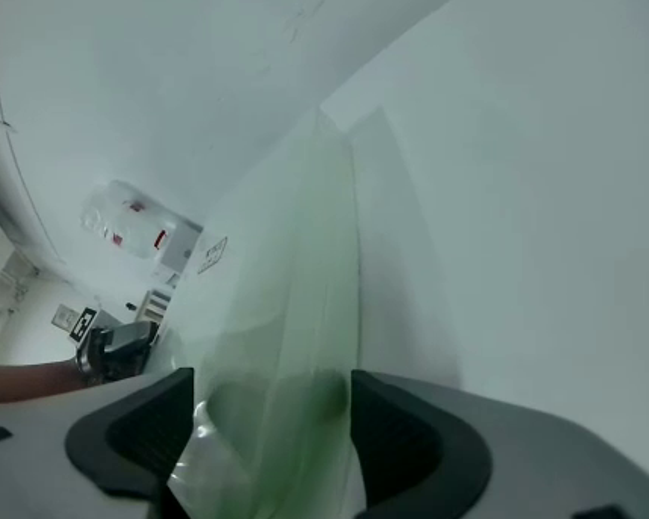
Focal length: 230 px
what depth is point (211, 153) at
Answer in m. Looks like 0.740 meters.
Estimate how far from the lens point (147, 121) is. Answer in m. Around 0.598 meters.
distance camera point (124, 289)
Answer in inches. The camera is 88.5 inches from point (124, 289).
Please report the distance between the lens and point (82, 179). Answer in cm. Looks like 77.9 centimeters.
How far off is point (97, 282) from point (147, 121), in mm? roughly 3123 millimeters
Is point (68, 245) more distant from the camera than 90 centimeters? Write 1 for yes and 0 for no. 1
